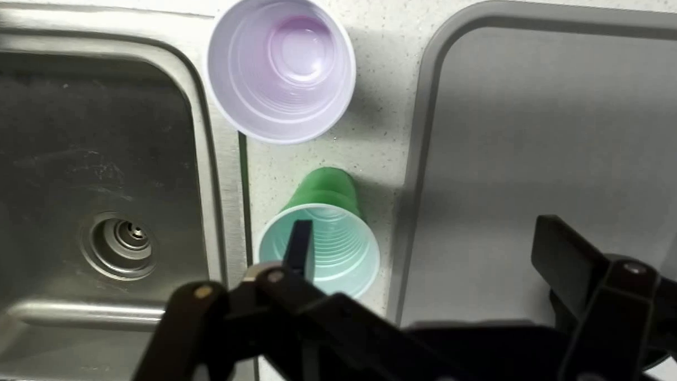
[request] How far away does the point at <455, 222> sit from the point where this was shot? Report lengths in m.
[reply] 0.415 metres
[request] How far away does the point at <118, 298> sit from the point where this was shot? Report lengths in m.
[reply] 0.635 metres
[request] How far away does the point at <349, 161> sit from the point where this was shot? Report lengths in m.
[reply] 0.395 metres
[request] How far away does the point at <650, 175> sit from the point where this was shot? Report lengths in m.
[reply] 0.385 metres
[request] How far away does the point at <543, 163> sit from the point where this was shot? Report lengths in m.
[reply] 0.385 metres
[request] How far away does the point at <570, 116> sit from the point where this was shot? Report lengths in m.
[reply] 0.365 metres
